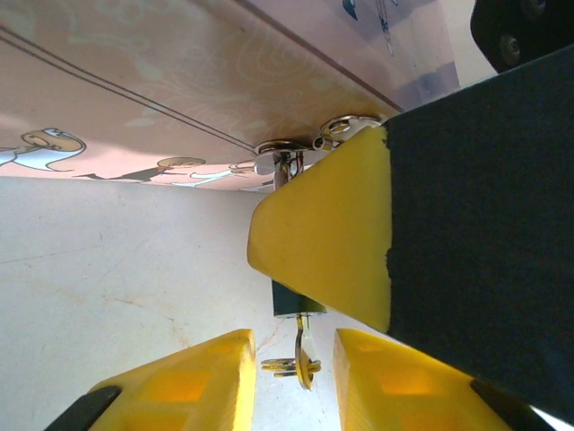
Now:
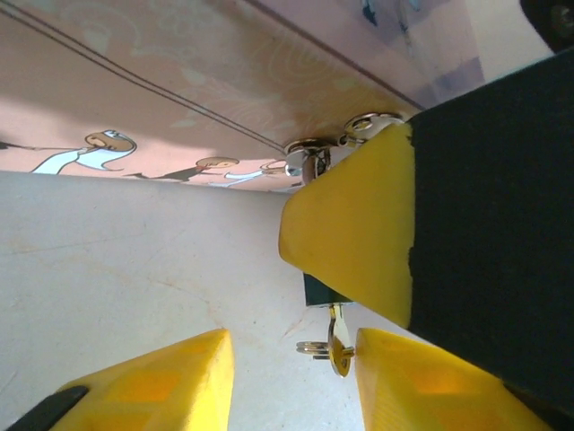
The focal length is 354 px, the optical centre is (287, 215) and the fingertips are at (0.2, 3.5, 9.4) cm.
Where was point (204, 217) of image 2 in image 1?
[168, 222]
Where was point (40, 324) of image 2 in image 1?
out of view
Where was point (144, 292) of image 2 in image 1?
[99, 312]
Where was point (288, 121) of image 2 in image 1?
[259, 121]
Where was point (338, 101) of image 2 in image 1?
[316, 99]
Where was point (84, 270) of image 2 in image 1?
[26, 290]
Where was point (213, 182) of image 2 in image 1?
[178, 182]
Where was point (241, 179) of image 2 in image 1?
[208, 178]
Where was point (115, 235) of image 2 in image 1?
[64, 247]
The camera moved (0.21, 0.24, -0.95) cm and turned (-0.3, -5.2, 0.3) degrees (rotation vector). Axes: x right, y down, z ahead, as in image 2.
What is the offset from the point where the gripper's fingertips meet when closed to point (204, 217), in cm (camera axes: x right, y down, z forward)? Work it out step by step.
Match in image 1: (168, 222)
Lens distortion: small
Corrected for the turn = (168, 222) rotated by (0.3, 5.2, -0.3) degrees = (203, 221)
Parallax in y = 221 - 217 = 4 px, too small to triangulate
Depth ~ 14.1 cm
Right of the camera = (x - centre x) * depth / focal length = (204 - 287) * 14.1 / 354 = -3.3 cm
Down from the camera = (y - centre y) * depth / focal length = (217 - 215) * 14.1 / 354 = 0.1 cm
Offset = (right, down, depth) - fingertips = (-3.3, 0.1, 14.1) - (0.2, 3.5, 9.4) = (-3.5, -3.4, 4.7) cm
Between the fingers? no
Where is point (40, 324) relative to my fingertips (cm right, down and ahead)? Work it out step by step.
Match in image 1: out of view, so can't triangulate
Depth ~ 9.4 cm
Right of the camera = (x - centre x) * depth / focal length = (40 - 287) * 9.4 / 354 = -6.6 cm
Down from the camera = (y - centre y) * depth / focal length = (324 - 215) * 9.4 / 354 = 2.9 cm
Offset = (right, down, depth) - fingertips = (-6.6, 2.9, 9.4) - (0.2, 3.5, 9.4) = (-6.8, -0.6, 0.0) cm
Between the fingers? no
